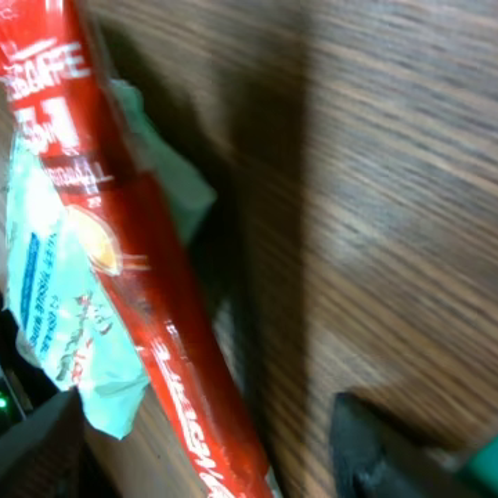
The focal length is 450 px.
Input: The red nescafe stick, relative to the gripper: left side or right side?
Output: left
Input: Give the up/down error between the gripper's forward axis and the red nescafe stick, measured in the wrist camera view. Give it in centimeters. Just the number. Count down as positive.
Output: -7
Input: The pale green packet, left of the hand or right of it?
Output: left
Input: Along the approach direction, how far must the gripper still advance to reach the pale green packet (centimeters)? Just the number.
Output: 5
